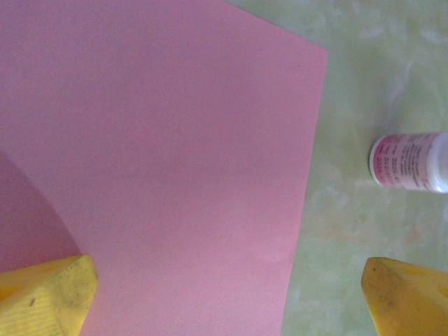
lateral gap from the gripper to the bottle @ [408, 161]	right 8.6 cm
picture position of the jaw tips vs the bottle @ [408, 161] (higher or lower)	lower
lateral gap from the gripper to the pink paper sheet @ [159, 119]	left 2.5 cm
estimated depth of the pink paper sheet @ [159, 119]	9.9 cm
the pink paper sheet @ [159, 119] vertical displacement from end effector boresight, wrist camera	up 3.9 cm
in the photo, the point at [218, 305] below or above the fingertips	below
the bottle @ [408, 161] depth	13.0 cm
